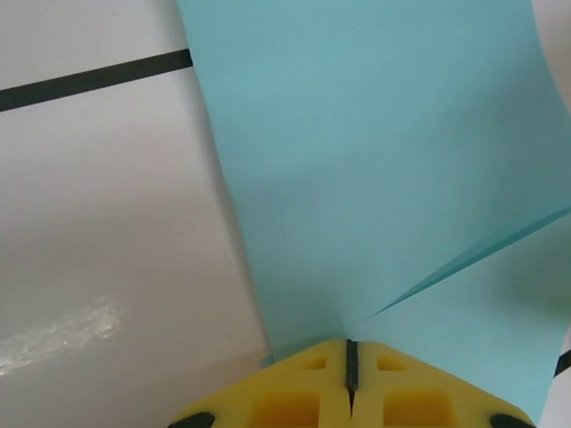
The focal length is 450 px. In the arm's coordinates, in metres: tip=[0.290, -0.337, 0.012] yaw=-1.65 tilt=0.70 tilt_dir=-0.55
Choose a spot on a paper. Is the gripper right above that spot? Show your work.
Paper: pixel (399, 140)
Where the gripper would land: (346, 361)
Gap right in the image ≈ 0.012 m
Gap up in the image ≈ 0.051 m
Image right, in the arm's axes = (cos(yaw), sin(yaw)) = (cos(-1.65), sin(-1.65)) = (-0.079, -0.997)
Image up, in the arm's axes = (-sin(yaw), cos(yaw)) = (0.997, -0.079)
Move = gap right · image right + gap up · image up = 0.012 · (-0.079, -0.997) + 0.051 · (0.997, -0.079) = (0.050, -0.016) m
New position = tip + move = (0.290, -0.337) + (0.050, -0.016) = (0.340, -0.353) m
Distance to move = √(0.050² + (-0.016)²) = 0.052 m
Lined up (within 0.02 m)? 0.052 ≥ 0.02, so no
